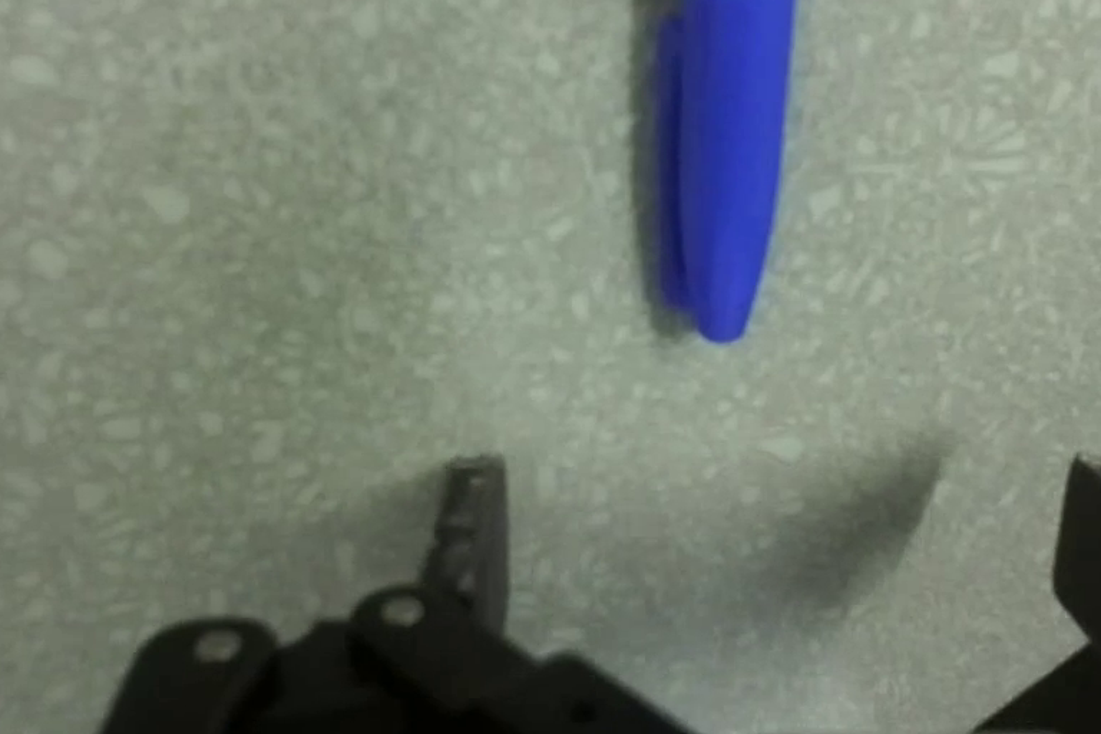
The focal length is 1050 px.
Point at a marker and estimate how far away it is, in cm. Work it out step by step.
Pixel: (727, 37)
Edge pixels: (656, 87), (788, 98)
Span in the image = √((788 - 656)² + (98 - 87)²) = 132 px
Actual span ≈ 1.6 cm
Distance = focal length × actual span / span in the image = 1050 × 1.6 / 132 = 12.7 cm
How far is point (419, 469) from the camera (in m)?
0.158
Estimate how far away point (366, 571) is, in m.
0.168
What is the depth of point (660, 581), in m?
0.184
